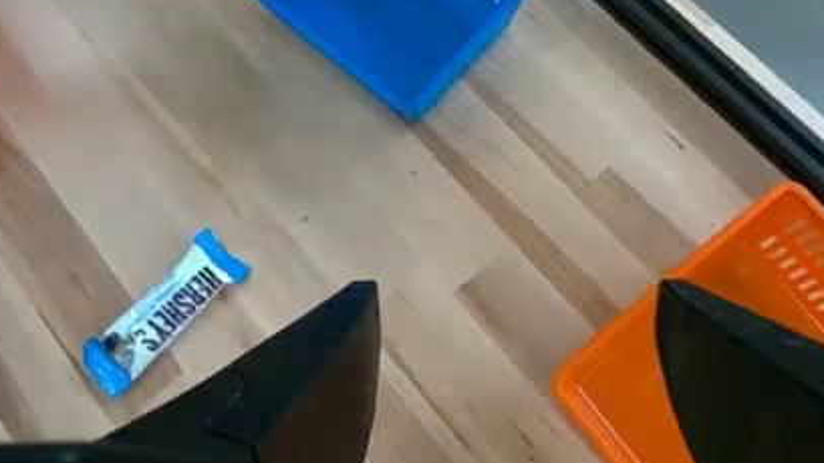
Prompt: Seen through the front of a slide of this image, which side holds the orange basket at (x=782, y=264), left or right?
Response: Right.

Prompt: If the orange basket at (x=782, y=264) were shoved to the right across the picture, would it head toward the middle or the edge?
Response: The edge.

